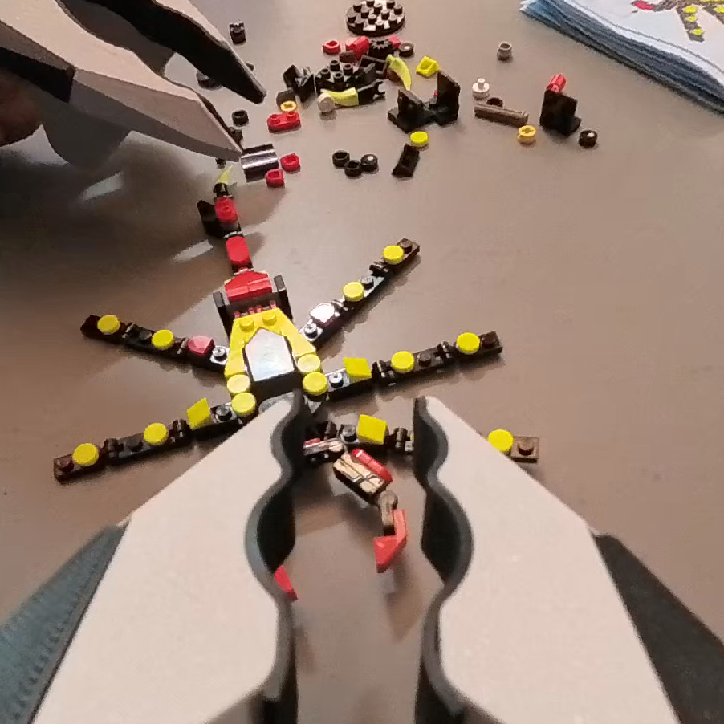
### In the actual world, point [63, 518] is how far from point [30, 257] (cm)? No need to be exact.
about 13 centimetres

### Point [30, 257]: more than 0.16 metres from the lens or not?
yes

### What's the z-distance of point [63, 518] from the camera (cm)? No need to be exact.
about 21 centimetres

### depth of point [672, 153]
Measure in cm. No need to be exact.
about 30 centimetres

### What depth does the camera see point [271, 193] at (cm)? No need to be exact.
about 30 centimetres

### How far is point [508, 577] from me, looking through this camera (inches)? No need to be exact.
about 3 inches

